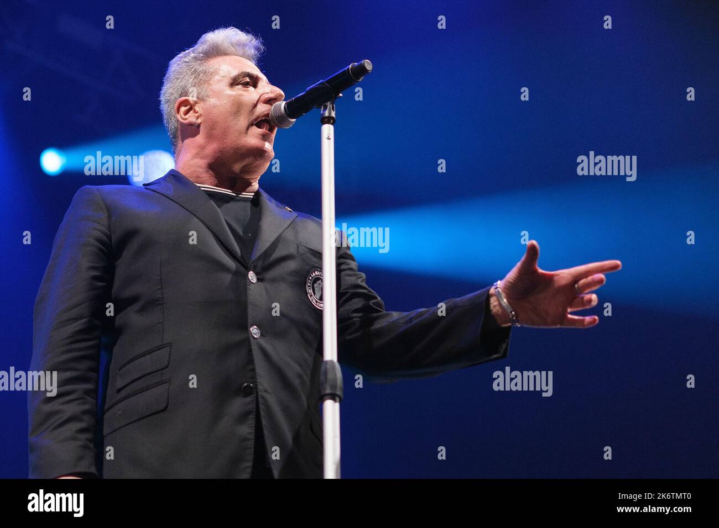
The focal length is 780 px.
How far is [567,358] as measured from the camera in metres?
2.72

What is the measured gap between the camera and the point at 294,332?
206 centimetres

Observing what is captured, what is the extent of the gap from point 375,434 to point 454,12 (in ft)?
5.14

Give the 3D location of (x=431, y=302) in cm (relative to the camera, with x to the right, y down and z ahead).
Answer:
(26, 14, 277)

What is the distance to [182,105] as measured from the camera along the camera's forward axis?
8.01 feet

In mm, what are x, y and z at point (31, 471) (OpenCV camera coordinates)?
(-749, 474, 1785)

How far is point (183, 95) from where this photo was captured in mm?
2459

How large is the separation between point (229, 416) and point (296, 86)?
4.55ft

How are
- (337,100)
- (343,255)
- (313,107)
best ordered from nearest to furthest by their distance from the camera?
(313,107)
(343,255)
(337,100)

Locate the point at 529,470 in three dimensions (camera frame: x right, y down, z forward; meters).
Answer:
(0.58, 0.70, 2.66)

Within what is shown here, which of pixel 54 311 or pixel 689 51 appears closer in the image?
pixel 54 311

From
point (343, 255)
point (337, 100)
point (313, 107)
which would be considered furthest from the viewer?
point (337, 100)

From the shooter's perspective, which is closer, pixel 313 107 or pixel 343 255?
pixel 313 107

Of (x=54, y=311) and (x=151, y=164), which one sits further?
(x=151, y=164)

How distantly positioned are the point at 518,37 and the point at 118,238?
1.69 m

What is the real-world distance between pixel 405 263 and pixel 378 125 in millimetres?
513

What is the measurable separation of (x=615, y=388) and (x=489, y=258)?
62cm

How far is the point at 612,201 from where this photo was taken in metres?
2.76

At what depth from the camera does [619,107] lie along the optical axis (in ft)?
9.38

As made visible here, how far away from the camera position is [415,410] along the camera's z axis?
2.71 metres

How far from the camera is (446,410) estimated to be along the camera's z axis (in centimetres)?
270

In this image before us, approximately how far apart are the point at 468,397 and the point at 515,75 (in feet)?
3.87

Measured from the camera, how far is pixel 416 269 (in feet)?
9.09
